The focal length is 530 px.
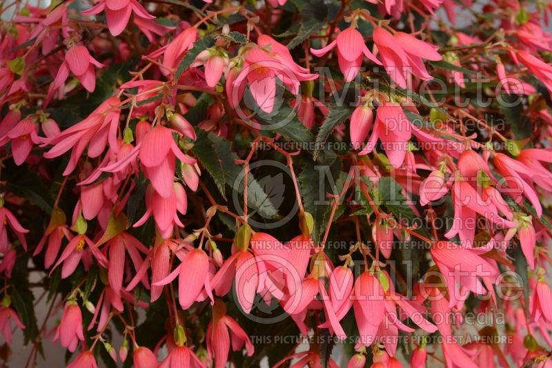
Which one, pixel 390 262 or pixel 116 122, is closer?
pixel 116 122

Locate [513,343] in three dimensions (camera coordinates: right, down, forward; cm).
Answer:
(25, 17, 57)

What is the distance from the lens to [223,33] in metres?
0.37

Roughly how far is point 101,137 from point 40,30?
169 mm

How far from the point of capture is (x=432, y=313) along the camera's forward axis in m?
0.40

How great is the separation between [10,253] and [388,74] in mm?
386

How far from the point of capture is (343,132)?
51 centimetres

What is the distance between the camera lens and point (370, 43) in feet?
1.63

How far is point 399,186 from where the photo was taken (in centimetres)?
43

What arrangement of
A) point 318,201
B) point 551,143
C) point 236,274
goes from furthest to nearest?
point 551,143 → point 318,201 → point 236,274

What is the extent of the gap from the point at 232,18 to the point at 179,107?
0.12 m

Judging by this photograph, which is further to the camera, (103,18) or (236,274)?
(103,18)

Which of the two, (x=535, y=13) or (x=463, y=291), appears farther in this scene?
(x=535, y=13)

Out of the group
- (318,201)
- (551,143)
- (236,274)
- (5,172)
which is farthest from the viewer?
(551,143)

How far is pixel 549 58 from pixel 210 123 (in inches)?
14.6

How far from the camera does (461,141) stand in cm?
41

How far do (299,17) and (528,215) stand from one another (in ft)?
0.94

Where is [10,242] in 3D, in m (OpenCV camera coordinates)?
(-0.29, 0.06, 0.58)

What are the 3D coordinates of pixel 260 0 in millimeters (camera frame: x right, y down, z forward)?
(-20, -241, 699)

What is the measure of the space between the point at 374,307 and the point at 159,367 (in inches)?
6.5

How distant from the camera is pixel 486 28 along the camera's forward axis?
0.67m

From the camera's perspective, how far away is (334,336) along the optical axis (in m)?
0.41

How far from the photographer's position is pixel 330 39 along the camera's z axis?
0.48 metres
